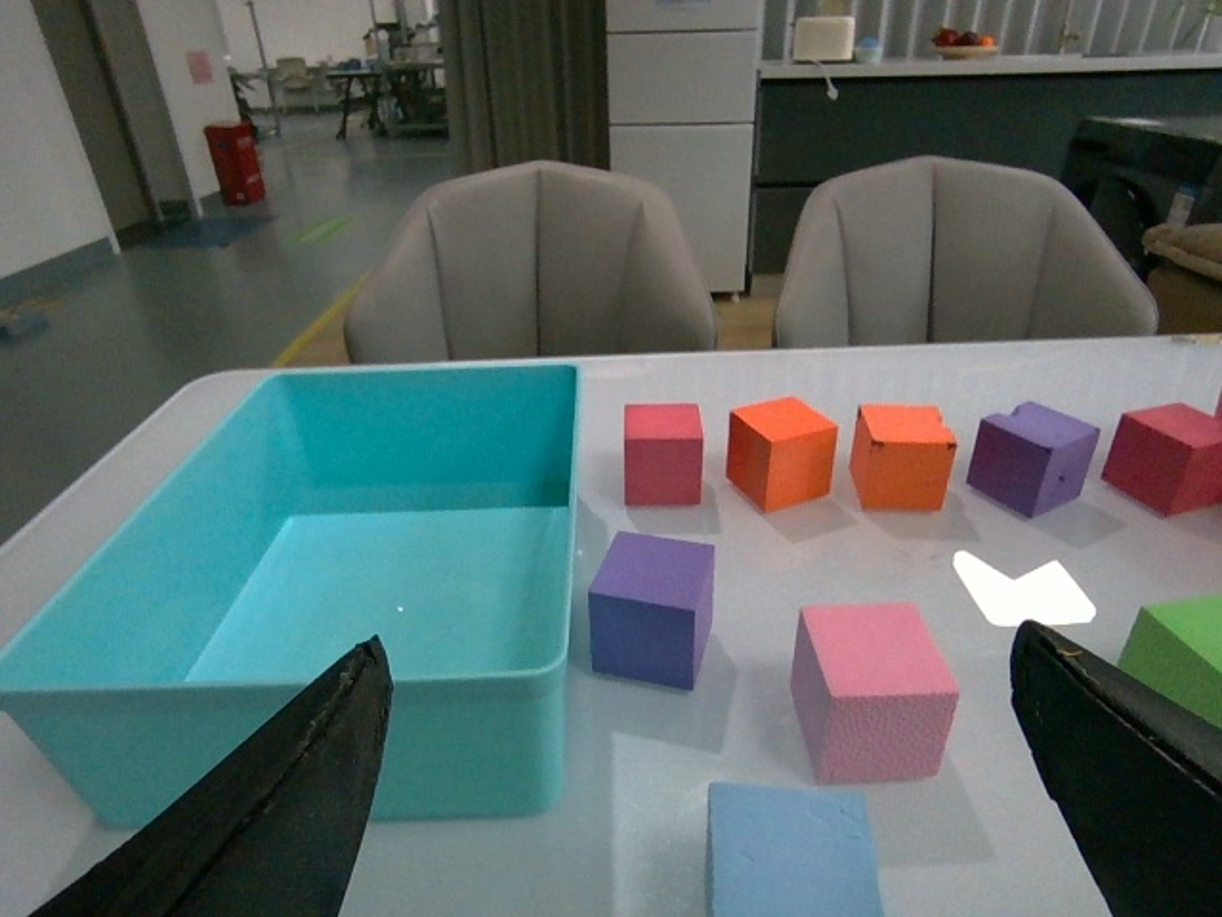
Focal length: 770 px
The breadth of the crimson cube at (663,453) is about 2 inches.
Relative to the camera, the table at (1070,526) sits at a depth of 22 inches.
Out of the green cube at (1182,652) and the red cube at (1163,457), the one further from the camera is the red cube.
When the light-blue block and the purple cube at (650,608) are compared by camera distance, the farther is the purple cube.
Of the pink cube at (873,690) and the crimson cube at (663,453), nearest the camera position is the pink cube.
